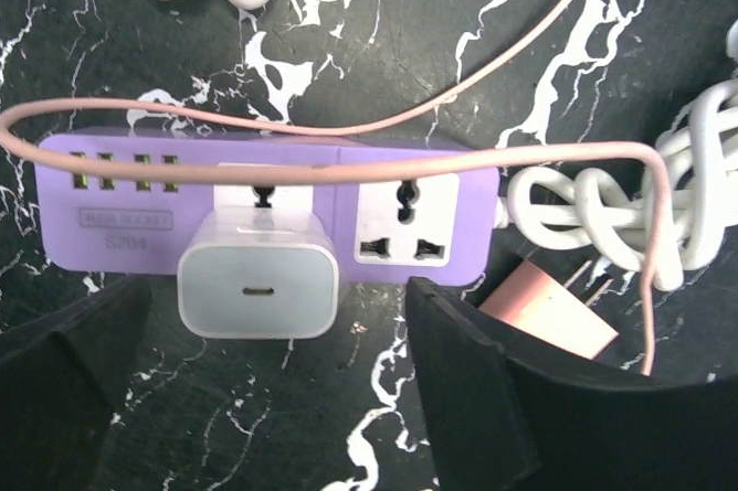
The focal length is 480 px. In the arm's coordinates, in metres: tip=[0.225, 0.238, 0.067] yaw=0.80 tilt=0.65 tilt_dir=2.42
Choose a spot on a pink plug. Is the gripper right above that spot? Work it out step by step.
Pink plug: pixel (548, 322)
Spot straight below the gripper: (273, 287)
Offset right in the image ≈ 0.103 m
Offset up in the image ≈ -0.024 m
Image right, in the arm's axes = (cos(yaw), sin(yaw)) = (cos(0.80), sin(0.80)) = (0.697, 0.717)
Image up, in the arm's axes = (-sin(yaw), cos(yaw)) = (-0.717, 0.697)
Move = offset right · image right + offset up · image up = 0.103 · (0.697, 0.717) + (-0.024) · (-0.717, 0.697) = (0.089, 0.057) m
Goal = tip + move = (0.225, 0.238) + (0.089, 0.057) = (0.314, 0.295) m
Length of the move = √(0.089² + 0.057²) = 0.106 m
Lined up (within 0.02 m)? 0.106 ≥ 0.02, so no
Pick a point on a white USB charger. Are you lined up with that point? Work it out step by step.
White USB charger: pixel (259, 276)
Spot straight below the gripper: (273, 287)
Offset right in the image ≈ -0.002 m
Offset up in the image ≈ 0.011 m
Image right, in the arm's axes = (cos(yaw), sin(yaw)) = (cos(0.80), sin(0.80)) = (0.697, 0.717)
Image up, in the arm's axes = (-sin(yaw), cos(yaw)) = (-0.717, 0.697)
Move = offset right · image right + offset up · image up = -0.002 · (0.697, 0.717) + 0.011 · (-0.717, 0.697) = (-0.009, 0.006) m
Goal = tip + move = (0.225, 0.238) + (-0.009, 0.006) = (0.216, 0.244) m
Length of the move = √((-0.009)² + 0.006²) = 0.011 m
Lined up (within 0.02 m)? 0.011 < 0.02, so yes
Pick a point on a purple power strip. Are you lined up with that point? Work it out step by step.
Purple power strip: pixel (106, 211)
Spot straight below the gripper: (273, 287)
Offset right in the image ≈ -0.059 m
Offset up in the image ≈ 0.021 m
Image right, in the arm's axes = (cos(yaw), sin(yaw)) = (cos(0.80), sin(0.80)) = (0.697, 0.717)
Image up, in the arm's axes = (-sin(yaw), cos(yaw)) = (-0.717, 0.697)
Move = offset right · image right + offset up · image up = -0.059 · (0.697, 0.717) + 0.021 · (-0.717, 0.697) = (-0.056, -0.028) m
Goal = tip + move = (0.225, 0.238) + (-0.056, -0.028) = (0.169, 0.210) m
Length of the move = √((-0.056)² + (-0.028)²) = 0.063 m
Lined up (within 0.02 m)? 0.063 ≥ 0.02, so no
